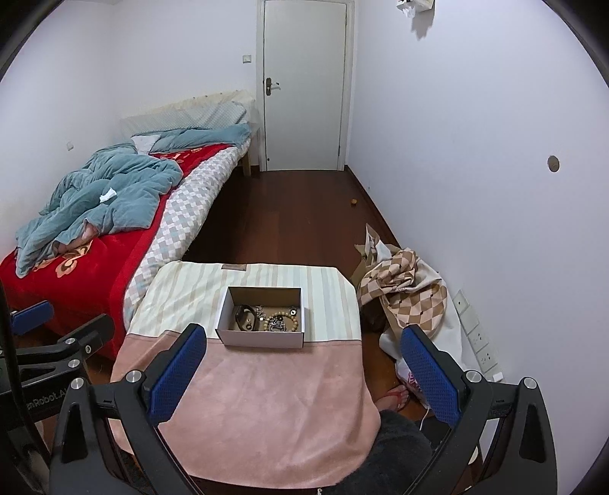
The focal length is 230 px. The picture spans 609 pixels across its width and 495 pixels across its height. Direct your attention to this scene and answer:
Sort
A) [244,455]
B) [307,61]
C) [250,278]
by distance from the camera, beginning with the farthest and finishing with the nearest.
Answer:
[307,61] → [250,278] → [244,455]

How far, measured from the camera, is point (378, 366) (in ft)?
2.85

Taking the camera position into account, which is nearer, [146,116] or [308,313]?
[308,313]

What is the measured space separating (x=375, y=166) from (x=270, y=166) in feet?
4.05

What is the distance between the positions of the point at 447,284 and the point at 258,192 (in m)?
1.69

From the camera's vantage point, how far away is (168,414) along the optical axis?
0.06 m

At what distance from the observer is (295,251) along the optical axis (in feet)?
4.72

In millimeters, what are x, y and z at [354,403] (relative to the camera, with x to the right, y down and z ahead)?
(100, 283, 388)

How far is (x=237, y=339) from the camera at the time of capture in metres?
0.46

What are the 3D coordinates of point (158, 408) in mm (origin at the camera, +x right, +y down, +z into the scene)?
(-52, 54, 59)

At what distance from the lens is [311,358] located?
1.530ft

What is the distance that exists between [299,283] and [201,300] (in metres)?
0.26

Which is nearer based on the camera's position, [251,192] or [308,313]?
[308,313]

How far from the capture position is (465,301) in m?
0.75

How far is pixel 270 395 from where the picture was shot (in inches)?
15.73

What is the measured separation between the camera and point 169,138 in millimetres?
1742

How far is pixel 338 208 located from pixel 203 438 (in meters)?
1.76
